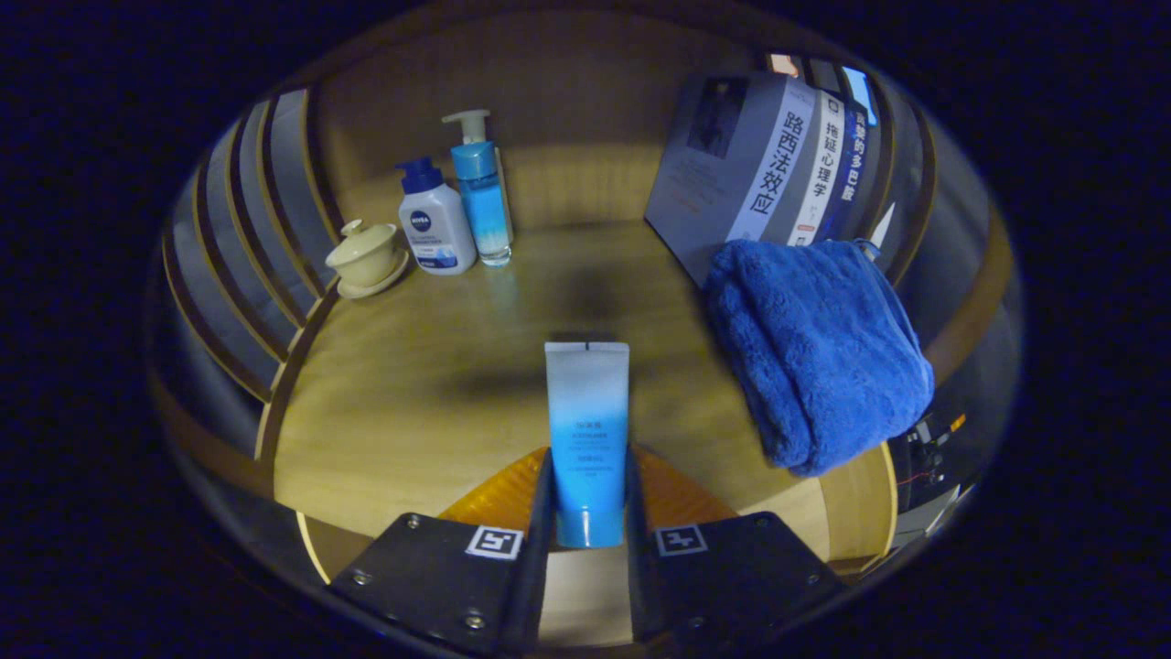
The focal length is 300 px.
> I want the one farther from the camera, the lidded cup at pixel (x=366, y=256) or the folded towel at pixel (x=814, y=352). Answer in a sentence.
Of the lidded cup at pixel (x=366, y=256) and the folded towel at pixel (x=814, y=352), the more remote from the camera is the lidded cup.
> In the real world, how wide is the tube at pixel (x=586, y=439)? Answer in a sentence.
From the image, the width of the tube at pixel (x=586, y=439) is estimated at 35 millimeters.
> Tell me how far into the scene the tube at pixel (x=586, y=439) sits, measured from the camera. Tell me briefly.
The tube at pixel (x=586, y=439) sits 124 millimeters from the camera.
